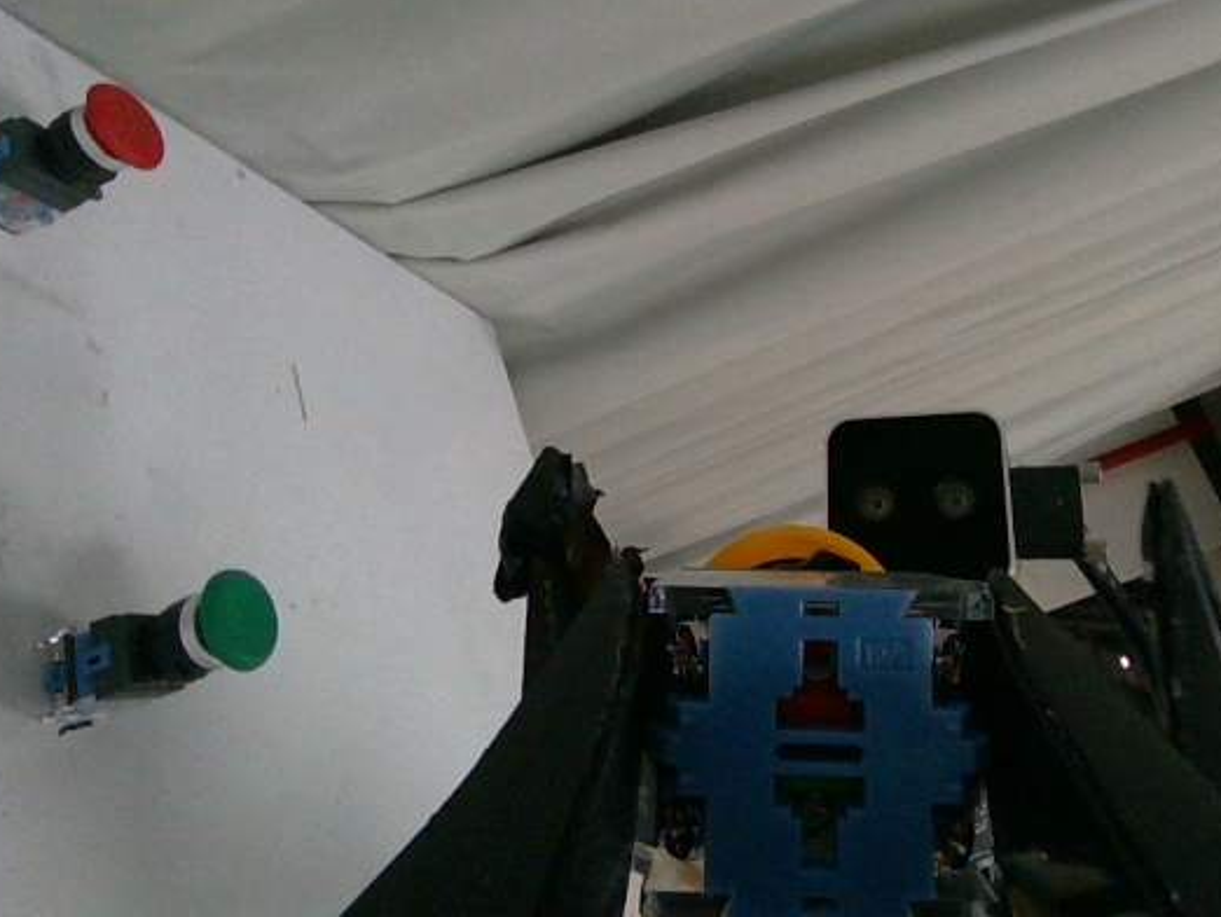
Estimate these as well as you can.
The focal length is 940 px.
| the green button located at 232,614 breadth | 3.2 cm |
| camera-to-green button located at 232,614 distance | 34.0 cm |
